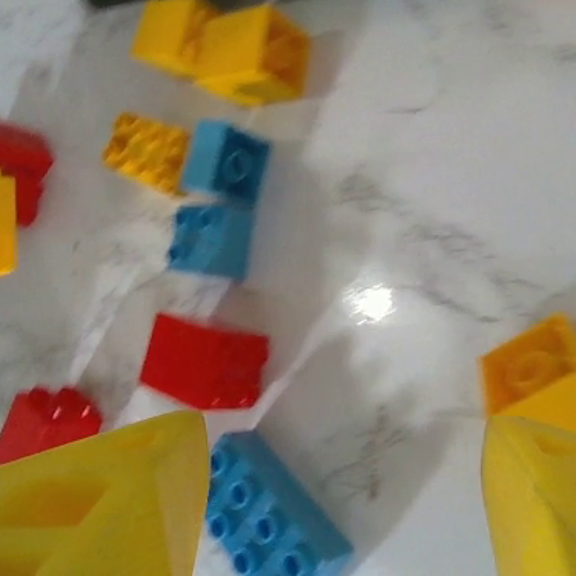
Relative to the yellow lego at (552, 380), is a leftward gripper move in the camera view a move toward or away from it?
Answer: away from
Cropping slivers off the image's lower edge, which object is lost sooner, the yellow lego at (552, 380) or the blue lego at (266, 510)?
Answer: the blue lego
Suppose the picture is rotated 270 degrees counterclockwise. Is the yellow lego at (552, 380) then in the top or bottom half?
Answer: bottom
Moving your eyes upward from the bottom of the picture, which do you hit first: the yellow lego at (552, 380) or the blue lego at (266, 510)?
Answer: the blue lego
